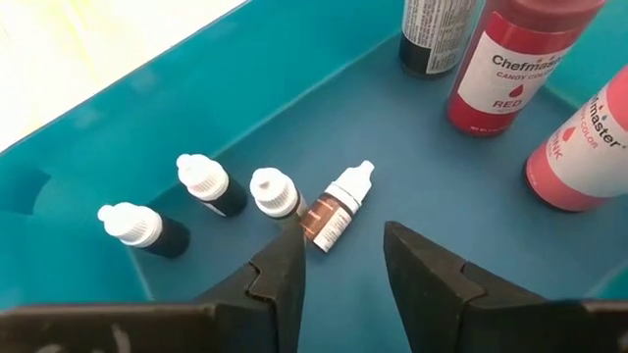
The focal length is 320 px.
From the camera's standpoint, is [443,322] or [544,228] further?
[544,228]

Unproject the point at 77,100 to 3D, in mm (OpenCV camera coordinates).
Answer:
(-170, -56, 225)

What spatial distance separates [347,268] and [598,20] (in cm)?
15.5

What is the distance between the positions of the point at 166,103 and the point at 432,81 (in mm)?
143

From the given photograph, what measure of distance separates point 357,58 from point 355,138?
2.22 inches

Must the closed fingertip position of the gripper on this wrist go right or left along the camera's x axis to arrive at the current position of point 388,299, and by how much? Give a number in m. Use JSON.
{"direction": "right", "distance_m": 0.022}

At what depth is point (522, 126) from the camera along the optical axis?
0.166 m

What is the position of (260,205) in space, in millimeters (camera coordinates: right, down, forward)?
(-23, 11, 132)

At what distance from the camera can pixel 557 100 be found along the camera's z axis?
0.168 m

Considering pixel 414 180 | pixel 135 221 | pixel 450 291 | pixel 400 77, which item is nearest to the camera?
pixel 450 291

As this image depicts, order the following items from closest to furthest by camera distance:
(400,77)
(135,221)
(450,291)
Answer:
(450,291), (135,221), (400,77)

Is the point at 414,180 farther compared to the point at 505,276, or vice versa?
the point at 414,180

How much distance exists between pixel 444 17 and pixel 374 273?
123mm

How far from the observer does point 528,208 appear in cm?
15.0

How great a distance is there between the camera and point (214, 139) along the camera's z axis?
0.177 metres

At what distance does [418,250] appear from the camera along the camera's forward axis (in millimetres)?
81

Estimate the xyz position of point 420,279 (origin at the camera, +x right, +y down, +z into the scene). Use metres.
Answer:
(0.025, 0.025, 0.077)

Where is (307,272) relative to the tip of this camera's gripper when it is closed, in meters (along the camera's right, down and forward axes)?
(-0.014, 0.027, 0.045)

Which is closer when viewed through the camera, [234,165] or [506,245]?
[506,245]

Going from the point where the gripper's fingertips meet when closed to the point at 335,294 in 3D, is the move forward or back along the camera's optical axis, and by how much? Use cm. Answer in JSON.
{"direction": "forward", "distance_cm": 3.9}

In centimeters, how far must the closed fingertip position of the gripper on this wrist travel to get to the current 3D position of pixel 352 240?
5.0

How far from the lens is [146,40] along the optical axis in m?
0.238

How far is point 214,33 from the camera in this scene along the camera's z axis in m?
0.135

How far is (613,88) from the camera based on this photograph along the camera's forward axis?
0.100 metres

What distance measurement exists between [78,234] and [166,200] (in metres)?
0.044

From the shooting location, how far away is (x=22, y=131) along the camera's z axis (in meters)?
0.221

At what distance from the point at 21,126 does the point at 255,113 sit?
0.179m
